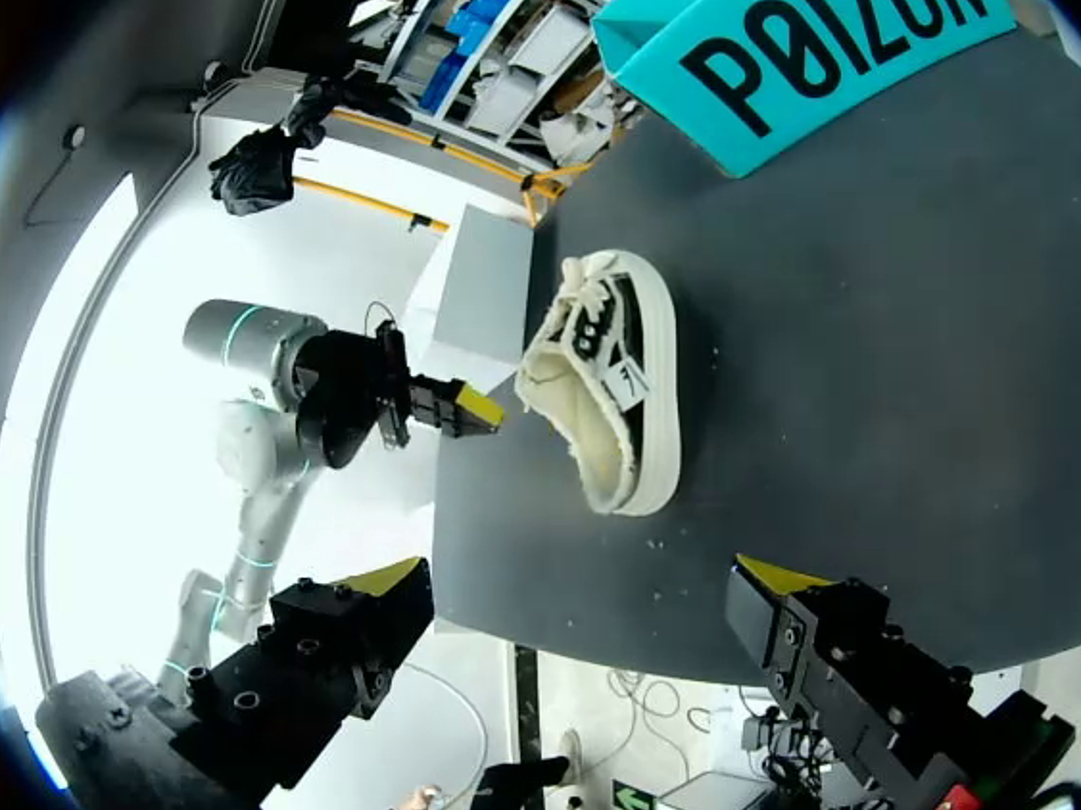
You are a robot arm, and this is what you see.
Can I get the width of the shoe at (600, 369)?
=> 13.4 cm.
